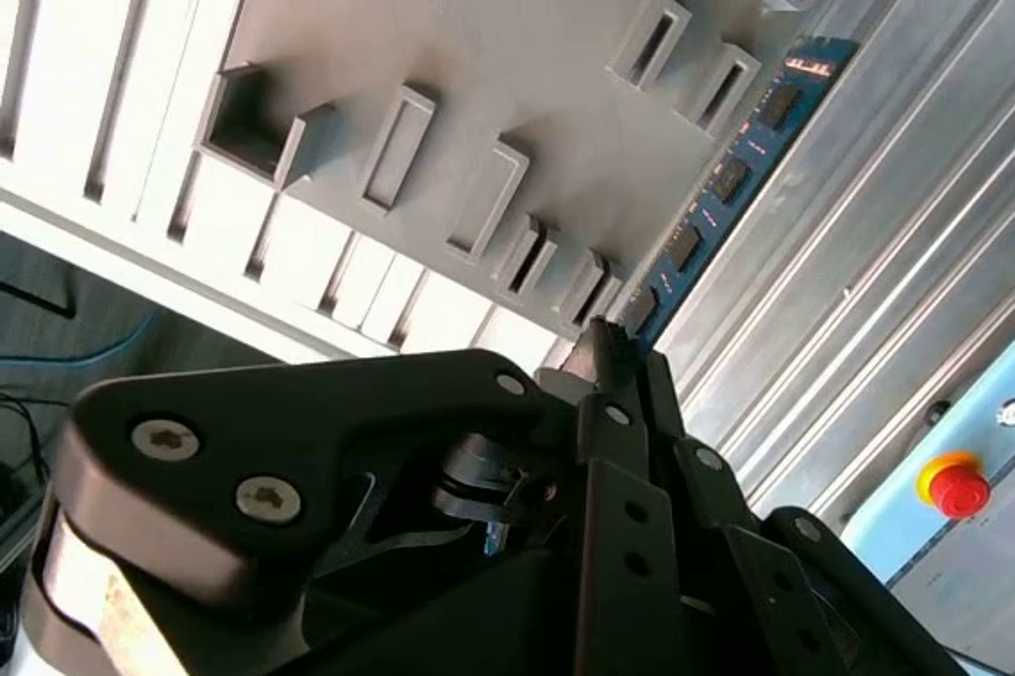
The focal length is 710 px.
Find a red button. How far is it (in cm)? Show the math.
Location: (958, 490)
Edges: (939, 472), (979, 511)
Span in the image = sqrt((979 - 939)^2 + (511 - 472)^2) = 56 px
Actual span ≈ 3.0 cm
Distance from the camera = focal length * actual span / span in the image = 710 * 3.0 / 56 = 38.0 cm
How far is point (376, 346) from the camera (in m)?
0.385
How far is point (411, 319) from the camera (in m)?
0.379
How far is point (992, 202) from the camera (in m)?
0.355
